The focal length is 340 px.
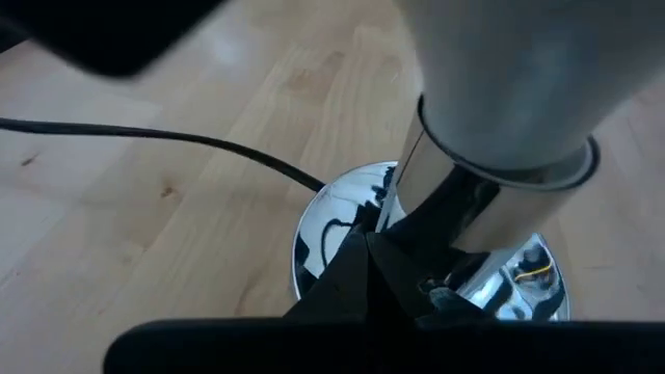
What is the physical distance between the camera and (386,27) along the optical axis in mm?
282

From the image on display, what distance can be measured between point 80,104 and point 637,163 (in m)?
0.320

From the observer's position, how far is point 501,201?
0.246ft

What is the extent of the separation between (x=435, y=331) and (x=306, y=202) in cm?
11.0

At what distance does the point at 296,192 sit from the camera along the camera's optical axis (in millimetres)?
159

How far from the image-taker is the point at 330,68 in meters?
0.233

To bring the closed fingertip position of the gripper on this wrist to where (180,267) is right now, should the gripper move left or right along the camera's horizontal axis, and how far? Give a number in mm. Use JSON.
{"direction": "left", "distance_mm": 70}

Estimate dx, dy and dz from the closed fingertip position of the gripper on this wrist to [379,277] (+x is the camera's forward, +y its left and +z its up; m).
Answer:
(-0.030, -0.001, -0.002)

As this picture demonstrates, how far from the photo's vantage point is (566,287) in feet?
0.443

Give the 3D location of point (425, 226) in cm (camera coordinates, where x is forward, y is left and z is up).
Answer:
(8.8, -2.4, -1.0)

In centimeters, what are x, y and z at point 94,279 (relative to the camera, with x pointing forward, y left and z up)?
(12.5, 9.0, -3.4)

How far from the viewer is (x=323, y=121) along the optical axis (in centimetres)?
19.5

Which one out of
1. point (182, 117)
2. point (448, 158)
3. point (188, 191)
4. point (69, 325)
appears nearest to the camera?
point (448, 158)

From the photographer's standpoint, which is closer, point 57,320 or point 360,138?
point 57,320

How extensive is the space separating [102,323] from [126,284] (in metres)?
0.015

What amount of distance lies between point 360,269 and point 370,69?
190 millimetres

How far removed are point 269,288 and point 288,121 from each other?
0.101 meters

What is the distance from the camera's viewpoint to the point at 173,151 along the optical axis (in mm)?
171

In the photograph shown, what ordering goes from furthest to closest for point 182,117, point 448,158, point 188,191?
point 182,117 > point 188,191 > point 448,158

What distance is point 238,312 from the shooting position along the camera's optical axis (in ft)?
0.398

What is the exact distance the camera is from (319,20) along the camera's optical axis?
281 millimetres

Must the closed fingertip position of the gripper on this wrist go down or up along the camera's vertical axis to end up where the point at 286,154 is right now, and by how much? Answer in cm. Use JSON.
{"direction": "up", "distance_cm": 3.8}

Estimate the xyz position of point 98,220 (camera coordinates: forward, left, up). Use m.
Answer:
(0.141, 0.100, -0.013)

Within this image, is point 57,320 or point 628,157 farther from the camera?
point 628,157

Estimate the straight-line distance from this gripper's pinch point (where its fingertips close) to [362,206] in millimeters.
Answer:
42

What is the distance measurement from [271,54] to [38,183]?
0.156 metres
